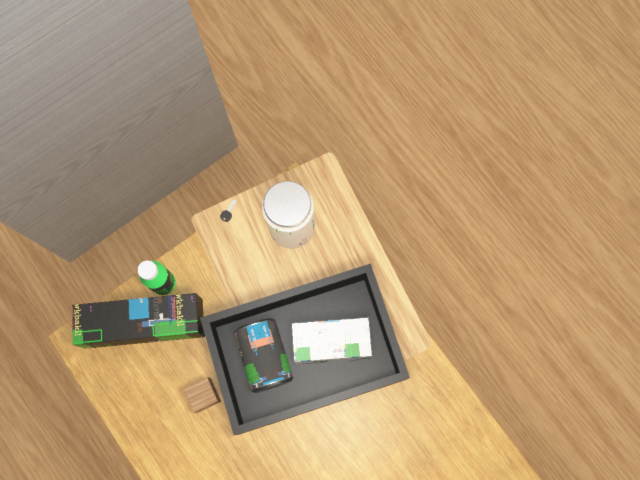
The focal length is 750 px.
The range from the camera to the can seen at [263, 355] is 1.24 m.
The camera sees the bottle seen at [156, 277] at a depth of 1.24 m.
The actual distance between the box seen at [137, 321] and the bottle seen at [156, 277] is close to 0.08 m.
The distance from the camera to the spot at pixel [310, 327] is 1.25 m.
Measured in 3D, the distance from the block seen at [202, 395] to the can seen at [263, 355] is 0.13 m.
